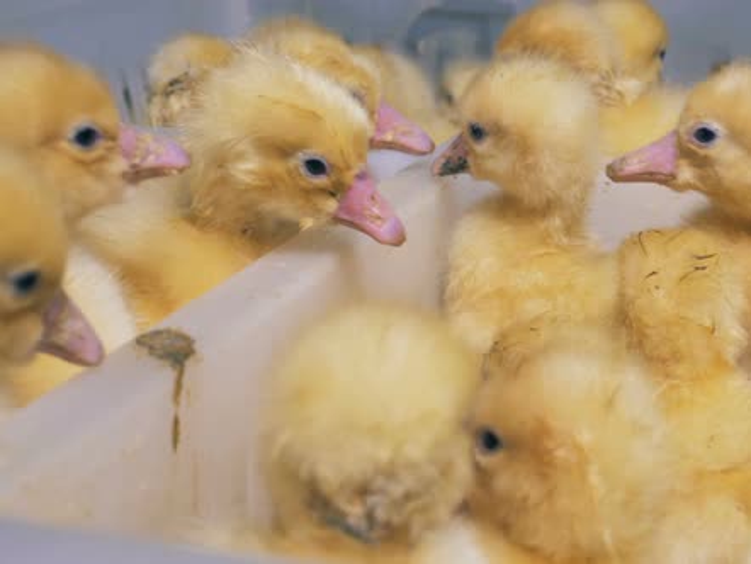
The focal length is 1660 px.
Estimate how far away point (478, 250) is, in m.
0.452
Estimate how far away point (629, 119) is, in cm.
56.0
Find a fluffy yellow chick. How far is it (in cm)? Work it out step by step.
Pixel: (247, 184)
Opposite edges: (121, 276), (355, 102)
Apparent size = sqrt((355 - 121)^2 + (276 - 102)^2) = 292 px
True size: about 7.5 cm
Distance = focal length * true size / apparent size = 1660 * 7.5 / 292 = 42.6 cm
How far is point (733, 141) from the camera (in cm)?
43.6
